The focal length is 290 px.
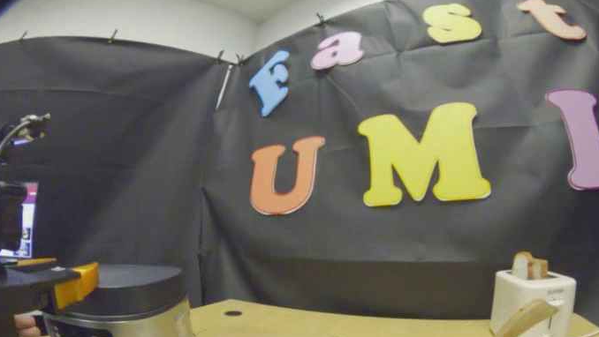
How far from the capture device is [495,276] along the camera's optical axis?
0.543 m

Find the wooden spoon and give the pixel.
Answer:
[510,334]

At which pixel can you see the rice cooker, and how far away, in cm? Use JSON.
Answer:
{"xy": [120, 324], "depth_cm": 26.7}

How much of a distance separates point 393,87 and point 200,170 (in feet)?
3.054

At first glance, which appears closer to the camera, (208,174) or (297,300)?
(297,300)

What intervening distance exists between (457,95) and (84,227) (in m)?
1.393

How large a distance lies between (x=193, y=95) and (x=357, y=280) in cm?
123.4

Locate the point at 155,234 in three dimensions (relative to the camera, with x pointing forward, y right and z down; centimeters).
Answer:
(109.8, -61.2, 27.2)

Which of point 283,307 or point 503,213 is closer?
point 503,213

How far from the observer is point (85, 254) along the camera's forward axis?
0.887 meters

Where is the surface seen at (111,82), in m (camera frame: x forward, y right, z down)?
(1.080, -0.837, -0.528)

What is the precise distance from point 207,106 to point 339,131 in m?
0.797

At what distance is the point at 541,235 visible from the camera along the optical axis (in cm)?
50.0

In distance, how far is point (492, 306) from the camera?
48.4cm

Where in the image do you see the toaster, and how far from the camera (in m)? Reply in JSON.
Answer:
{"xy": [514, 293], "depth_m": 0.375}

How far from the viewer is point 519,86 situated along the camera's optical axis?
24.50 inches

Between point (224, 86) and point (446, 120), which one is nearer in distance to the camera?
point (446, 120)

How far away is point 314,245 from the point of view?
0.880 metres

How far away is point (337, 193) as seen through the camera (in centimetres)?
88.9

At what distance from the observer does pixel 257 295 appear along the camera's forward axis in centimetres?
98.8
